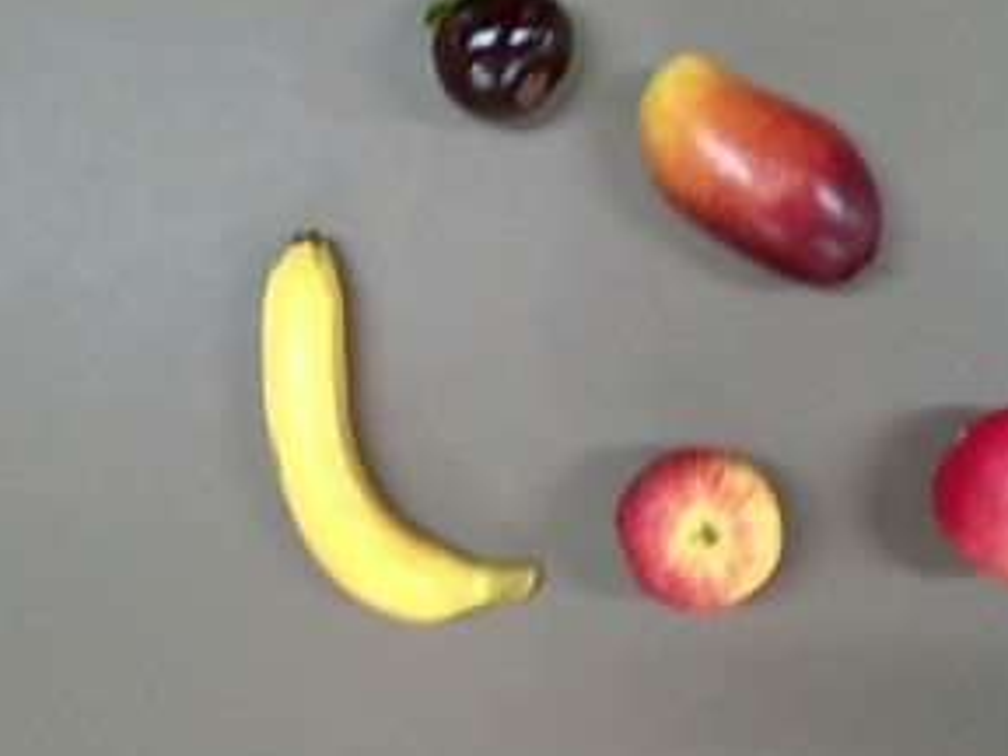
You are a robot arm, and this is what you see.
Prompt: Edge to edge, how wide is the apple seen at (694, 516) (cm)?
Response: 7.0

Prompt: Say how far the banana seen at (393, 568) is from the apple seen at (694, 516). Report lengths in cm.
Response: 13.9

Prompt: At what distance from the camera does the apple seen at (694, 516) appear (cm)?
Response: 57.6

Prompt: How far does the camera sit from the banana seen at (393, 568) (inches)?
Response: 24.2

